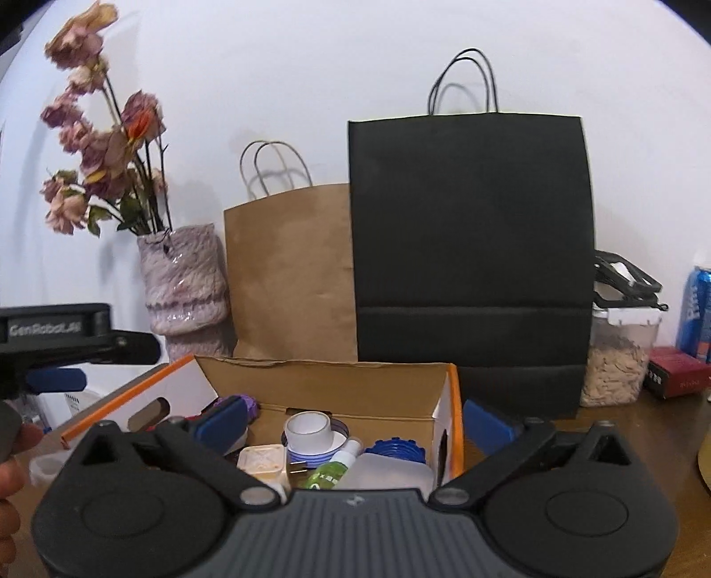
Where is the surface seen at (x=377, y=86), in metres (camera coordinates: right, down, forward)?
(0.026, -0.316, 0.364)

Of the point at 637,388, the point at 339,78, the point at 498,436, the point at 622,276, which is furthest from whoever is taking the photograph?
the point at 339,78

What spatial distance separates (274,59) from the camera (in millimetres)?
379

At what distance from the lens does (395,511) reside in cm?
5.2

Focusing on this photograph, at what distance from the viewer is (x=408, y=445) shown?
0.274m

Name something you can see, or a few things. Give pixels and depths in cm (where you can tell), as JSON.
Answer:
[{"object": "tape roll", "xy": [309, 429], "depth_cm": 30.1}, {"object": "blue cap", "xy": [397, 447], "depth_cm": 27.4}, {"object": "red box", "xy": [677, 371]}, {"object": "clear container", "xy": [620, 360]}, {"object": "black paper bag", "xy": [471, 249], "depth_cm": 29.9}, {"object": "green tube", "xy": [331, 471], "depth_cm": 23.8}]

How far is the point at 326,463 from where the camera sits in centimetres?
24.9

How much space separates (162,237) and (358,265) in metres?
0.266

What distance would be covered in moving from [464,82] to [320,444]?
0.464 metres

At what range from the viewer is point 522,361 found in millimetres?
307

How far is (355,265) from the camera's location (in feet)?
1.090

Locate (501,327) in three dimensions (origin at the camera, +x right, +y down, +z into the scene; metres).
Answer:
(0.143, 0.006, 0.306)

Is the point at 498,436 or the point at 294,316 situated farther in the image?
the point at 294,316

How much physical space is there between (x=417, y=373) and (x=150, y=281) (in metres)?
0.370

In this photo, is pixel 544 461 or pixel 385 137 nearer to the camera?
pixel 544 461

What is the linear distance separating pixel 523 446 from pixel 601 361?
1.052ft

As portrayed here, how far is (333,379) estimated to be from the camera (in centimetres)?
35.6

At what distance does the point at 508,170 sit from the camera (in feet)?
0.880
